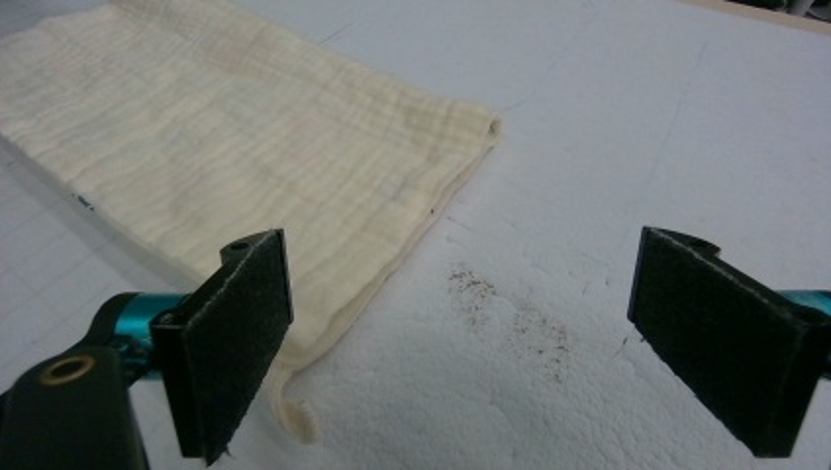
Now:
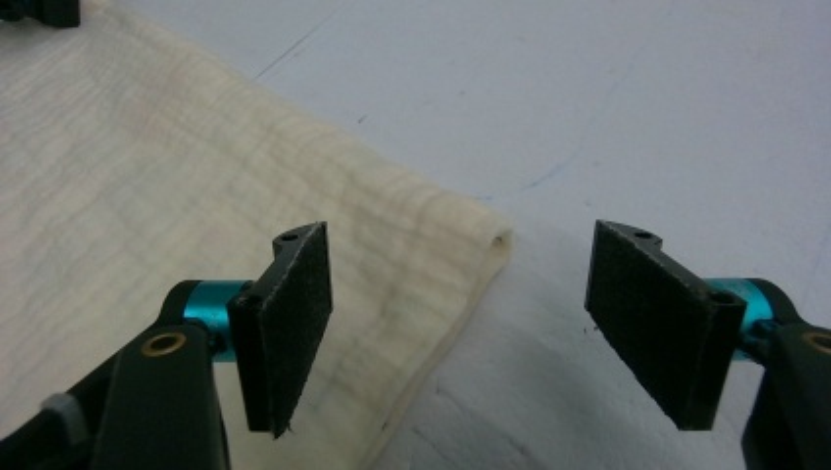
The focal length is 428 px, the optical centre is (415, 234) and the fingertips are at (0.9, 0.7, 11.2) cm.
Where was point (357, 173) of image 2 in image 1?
[406, 91]
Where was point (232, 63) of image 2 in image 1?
[296, 36]
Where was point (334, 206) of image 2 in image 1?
[391, 108]
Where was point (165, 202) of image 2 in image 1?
[265, 108]
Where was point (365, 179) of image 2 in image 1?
[411, 93]
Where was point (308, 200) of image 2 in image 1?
[373, 105]
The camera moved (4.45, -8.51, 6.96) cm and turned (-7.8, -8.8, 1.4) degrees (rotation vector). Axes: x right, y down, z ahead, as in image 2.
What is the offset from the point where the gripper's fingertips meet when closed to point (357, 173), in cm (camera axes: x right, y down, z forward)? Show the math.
Match in image 1: (406, 91)
Lens distortion: small
Corrected for the turn = (406, 91) rotated by (7.8, 8.8, -1.4) degrees = (469, 21)
Shift in y = 21 - 173 = -152 px
Pixels from centre = 21 - 234 = -213 px
Depth = (focal length * move down - pixels from centre * move ahead) / shift = (428 * (-8.51) - (-213) * 6.96) / (-152) = (-3642.28 - (-1482.48)) / (-152) = -2159.8 / (-152) = 14.2 cm
Right of the camera = (x - centre x) * depth / focal length = (357 - 415) * 14.2 / 428 = -1.9 cm
Down from the camera = (y - centre y) * depth / focal length = (173 - 234) * 14.2 / 428 = -2.0 cm
Offset = (right, down, depth) - fingertips = (-1.9, -2.0, 14.2) - (0.9, 0.7, 11.2) = (-2.8, -2.7, 3.0) cm
Would the fingertips close on that exact spot? no
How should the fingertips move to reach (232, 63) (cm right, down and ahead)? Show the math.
Match in image 1: (296, 36)
Lens distortion: small
Corrected for the turn = (296, 36) rotated by (7.8, 8.8, -1.4) degrees = (353, -30)
Shift in x = 353 - 232 = 121 px
Pixels from centre = 353 - 415 = -62 px
Depth = (focal length * move right - pixels from centre * move ahead) / shift = (428 * 4.45 - (-62) * 6.96) / 121 = (1904.6 - (-431.52)) / 121 = 2336.12 / 121 = 19.3 cm
Right of the camera = (x - centre x) * depth / focal length = (232 - 415) * 19.3 / 428 = -8.3 cm
Down from the camera = (y - centre y) * depth / focal length = (63 - 234) * 19.3 / 428 = -7.7 cm
Offset = (right, down, depth) - fingertips = (-8.3, -7.7, 19.3) - (0.9, 0.7, 11.2) = (-9.2, -8.4, 8.1) cm
Would the fingertips close on that exact spot? no
